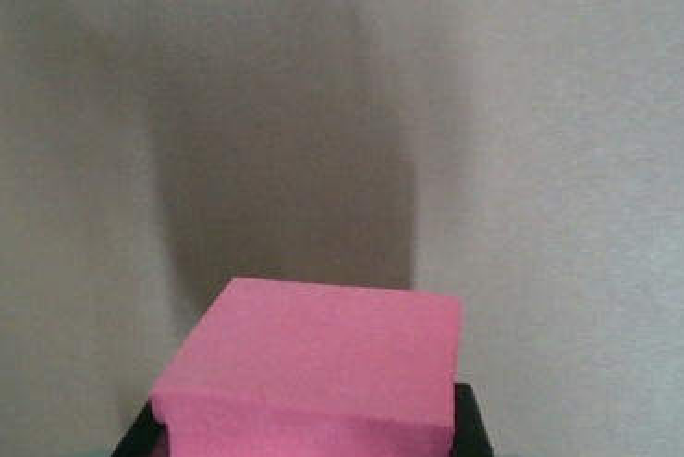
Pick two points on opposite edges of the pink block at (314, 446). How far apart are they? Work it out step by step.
True size: about 5.2 cm
Endpoints: (171, 442), (448, 450)
Size in pixels = sqrt((448 - 171)^2 + (450 - 442)^2) = 277 px
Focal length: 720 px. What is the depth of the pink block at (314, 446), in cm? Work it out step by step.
Distance = focal length * true size / size in pixels = 720 * 5.2 / 277 = 13.5 cm
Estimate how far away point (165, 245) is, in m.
0.236
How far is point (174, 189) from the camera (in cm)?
23.1
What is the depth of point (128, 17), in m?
0.223
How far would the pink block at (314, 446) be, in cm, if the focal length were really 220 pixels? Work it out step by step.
Distance = focal length * true size / size in pixels = 220 * 5.2 / 277 = 4.1 cm
